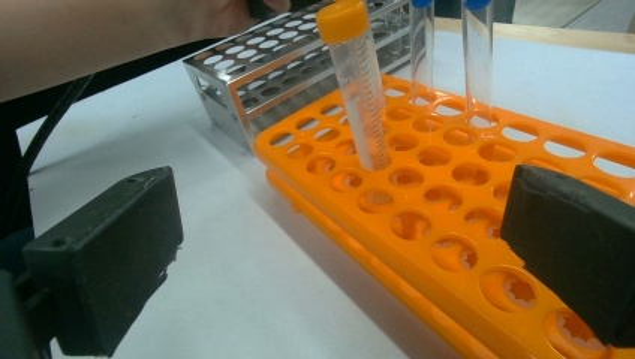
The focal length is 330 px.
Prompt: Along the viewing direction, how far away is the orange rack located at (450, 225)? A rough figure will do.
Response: 14 cm.

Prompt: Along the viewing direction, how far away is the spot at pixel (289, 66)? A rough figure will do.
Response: 30 cm.

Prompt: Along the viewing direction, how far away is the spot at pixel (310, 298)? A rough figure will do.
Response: 18 cm.

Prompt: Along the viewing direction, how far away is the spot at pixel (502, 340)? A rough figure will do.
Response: 11 cm.

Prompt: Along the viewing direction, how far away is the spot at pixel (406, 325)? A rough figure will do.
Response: 16 cm.

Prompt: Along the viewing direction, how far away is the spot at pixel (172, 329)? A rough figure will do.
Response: 19 cm.

